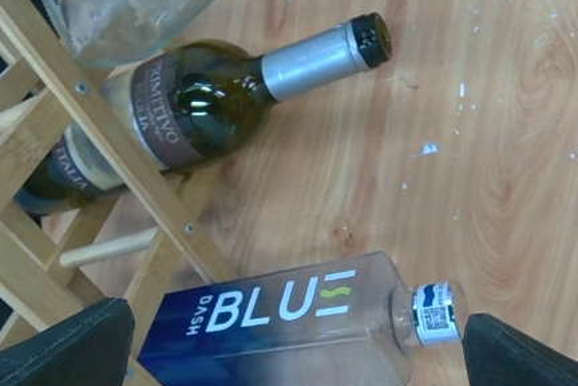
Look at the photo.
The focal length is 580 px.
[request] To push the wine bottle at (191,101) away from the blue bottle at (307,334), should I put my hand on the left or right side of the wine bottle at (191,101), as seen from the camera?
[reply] right
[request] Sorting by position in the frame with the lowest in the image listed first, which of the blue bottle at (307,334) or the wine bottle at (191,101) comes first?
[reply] the blue bottle
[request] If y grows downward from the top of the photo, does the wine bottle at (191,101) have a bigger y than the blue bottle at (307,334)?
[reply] no
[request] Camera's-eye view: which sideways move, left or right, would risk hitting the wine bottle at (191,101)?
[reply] left
